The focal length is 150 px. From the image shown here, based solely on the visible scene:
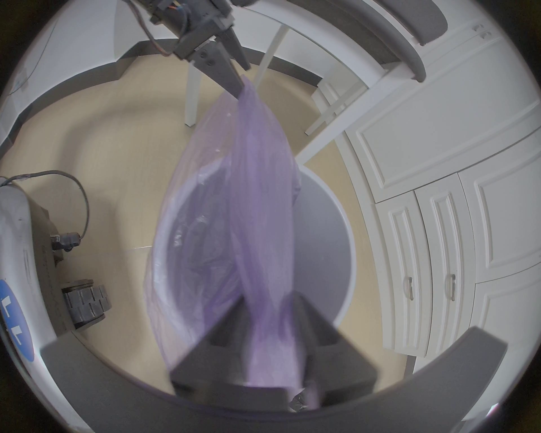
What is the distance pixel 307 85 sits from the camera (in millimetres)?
835

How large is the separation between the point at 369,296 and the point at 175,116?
3.361ft

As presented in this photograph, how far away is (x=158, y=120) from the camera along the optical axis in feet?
1.08

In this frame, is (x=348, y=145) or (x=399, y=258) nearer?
(x=399, y=258)

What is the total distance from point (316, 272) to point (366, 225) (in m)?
0.56

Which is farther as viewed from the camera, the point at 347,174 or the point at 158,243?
the point at 347,174

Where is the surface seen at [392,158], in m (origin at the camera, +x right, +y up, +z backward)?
(0.498, 0.240, -0.464)

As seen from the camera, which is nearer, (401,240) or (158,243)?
(158,243)

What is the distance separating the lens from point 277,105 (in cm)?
58.5

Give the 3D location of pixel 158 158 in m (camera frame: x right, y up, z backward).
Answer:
(-0.297, 0.154, -0.312)

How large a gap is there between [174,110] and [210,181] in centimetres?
47.2

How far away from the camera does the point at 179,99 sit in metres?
0.38

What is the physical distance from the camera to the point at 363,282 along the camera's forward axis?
0.53 m

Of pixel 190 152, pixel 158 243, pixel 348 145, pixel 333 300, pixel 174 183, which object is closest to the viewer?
pixel 158 243

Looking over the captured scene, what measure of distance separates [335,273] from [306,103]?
3.034 feet

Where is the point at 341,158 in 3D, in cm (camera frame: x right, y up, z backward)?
(37.8, 30.8, -69.2)

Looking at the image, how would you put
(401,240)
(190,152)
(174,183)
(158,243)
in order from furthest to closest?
(401,240) > (190,152) > (174,183) > (158,243)

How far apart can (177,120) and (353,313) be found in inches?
36.47

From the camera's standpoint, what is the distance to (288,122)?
57.8 cm

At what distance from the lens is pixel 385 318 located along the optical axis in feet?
1.70

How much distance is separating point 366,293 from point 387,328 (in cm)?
29.2

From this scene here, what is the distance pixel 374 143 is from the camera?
0.52 m

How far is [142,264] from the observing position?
0.805 ft
